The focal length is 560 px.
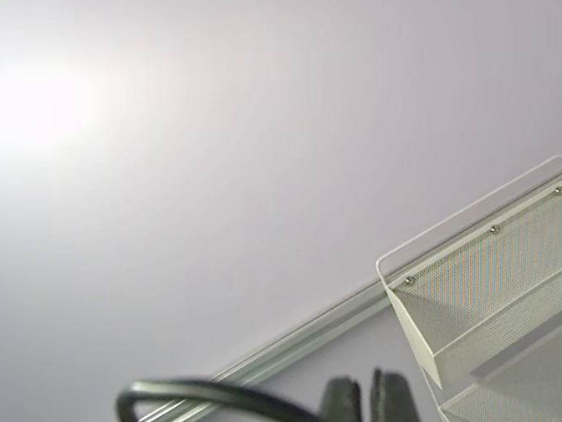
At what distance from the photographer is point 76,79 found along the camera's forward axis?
73.8 cm

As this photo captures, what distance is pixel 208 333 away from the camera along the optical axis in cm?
79.1

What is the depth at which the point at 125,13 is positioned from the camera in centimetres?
73.2

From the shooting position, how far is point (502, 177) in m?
0.799

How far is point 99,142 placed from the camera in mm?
751

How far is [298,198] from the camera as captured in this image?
2.554 feet

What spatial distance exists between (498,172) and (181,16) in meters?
0.492

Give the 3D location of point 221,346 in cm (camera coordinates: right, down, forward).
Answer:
(-7.0, 15.3, 79.4)

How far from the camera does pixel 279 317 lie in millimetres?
796

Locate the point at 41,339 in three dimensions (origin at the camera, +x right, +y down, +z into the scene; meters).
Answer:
(-0.281, 0.133, 0.775)

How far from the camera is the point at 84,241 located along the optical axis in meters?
0.764

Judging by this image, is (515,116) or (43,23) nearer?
(43,23)

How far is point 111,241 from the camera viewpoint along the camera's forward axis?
2.517 feet

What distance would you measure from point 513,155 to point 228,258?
427mm

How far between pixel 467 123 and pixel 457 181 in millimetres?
79

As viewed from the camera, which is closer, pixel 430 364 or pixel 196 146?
pixel 430 364

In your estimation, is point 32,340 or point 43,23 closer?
point 43,23

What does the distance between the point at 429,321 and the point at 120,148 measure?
460 millimetres

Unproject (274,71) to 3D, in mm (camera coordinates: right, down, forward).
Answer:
(-7, -179, 755)

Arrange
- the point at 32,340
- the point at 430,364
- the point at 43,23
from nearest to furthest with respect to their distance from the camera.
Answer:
the point at 430,364 → the point at 43,23 → the point at 32,340

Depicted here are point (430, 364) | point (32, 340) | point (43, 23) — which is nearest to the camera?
point (430, 364)

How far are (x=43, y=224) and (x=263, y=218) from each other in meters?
0.267

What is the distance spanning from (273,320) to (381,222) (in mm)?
187
